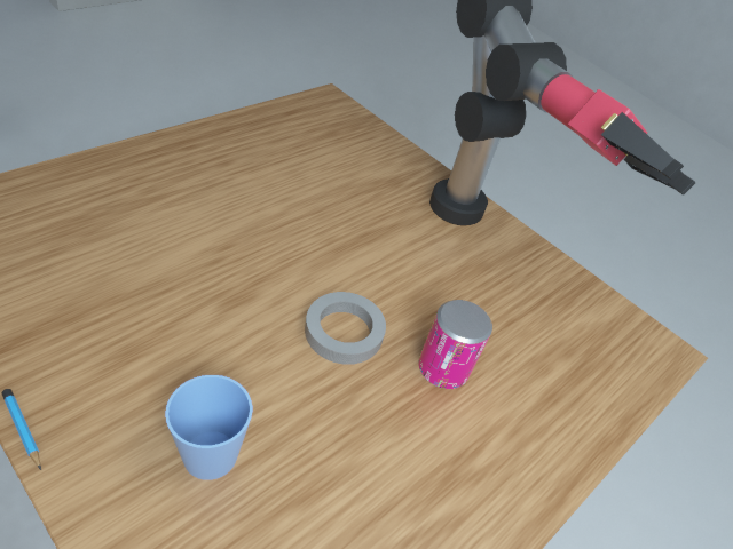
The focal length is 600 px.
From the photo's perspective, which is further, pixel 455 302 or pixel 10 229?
pixel 10 229

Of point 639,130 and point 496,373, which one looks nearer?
point 639,130

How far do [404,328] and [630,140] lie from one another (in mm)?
395

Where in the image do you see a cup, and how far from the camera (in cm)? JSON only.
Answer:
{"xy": [209, 422], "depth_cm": 70.5}

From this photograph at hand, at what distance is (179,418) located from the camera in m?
0.659

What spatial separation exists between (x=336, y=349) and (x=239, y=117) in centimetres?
61.6

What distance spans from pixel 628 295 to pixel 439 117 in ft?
3.972

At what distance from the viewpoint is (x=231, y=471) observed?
2.262 feet

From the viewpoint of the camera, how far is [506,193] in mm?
2467

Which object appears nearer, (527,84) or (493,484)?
(493,484)

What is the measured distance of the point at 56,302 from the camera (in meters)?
0.812

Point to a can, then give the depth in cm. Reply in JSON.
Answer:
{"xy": [455, 343], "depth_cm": 75.3}

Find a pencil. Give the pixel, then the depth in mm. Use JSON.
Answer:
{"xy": [22, 426], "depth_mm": 674}

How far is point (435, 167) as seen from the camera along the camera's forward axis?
3.945ft

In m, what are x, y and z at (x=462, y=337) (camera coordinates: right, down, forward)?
(0.120, 0.079, 0.748)

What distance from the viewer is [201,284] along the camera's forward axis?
880 mm

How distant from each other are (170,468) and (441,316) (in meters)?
0.371

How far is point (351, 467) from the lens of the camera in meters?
0.719

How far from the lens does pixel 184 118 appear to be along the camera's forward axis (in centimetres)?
244.5

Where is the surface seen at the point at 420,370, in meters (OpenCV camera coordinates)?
(0.075, 0.133, 0.831)
